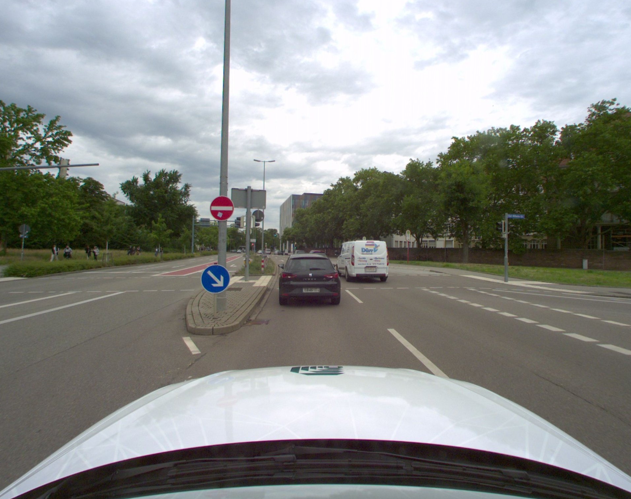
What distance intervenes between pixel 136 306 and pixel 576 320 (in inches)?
439

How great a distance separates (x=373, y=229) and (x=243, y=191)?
47.4 metres

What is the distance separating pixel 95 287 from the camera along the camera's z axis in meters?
14.7

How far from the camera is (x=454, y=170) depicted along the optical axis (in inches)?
1115

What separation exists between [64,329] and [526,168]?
46481 mm

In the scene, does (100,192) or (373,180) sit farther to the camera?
(373,180)

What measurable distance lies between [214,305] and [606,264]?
45951mm

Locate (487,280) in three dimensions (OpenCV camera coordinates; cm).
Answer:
(890, 159, 1674)

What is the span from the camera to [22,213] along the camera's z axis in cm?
2592

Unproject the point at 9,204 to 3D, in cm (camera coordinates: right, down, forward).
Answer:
(-2548, -371, 2634)

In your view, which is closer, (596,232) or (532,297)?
(532,297)

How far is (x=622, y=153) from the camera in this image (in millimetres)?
34706

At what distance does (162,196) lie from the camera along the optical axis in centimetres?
6512

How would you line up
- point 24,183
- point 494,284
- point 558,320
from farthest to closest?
point 24,183 → point 494,284 → point 558,320

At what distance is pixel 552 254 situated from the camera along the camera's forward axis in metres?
40.7

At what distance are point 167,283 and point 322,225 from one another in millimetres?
54318

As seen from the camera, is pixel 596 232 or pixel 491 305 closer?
pixel 491 305

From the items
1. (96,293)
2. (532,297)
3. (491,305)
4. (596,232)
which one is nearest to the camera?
(491,305)

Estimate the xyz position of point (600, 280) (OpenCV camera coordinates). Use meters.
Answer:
(15.33, 1.65, 17.46)

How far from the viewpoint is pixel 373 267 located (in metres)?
14.5

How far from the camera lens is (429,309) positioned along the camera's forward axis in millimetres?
8500

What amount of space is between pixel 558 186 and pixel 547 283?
3802 centimetres

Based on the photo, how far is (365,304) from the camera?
9227mm
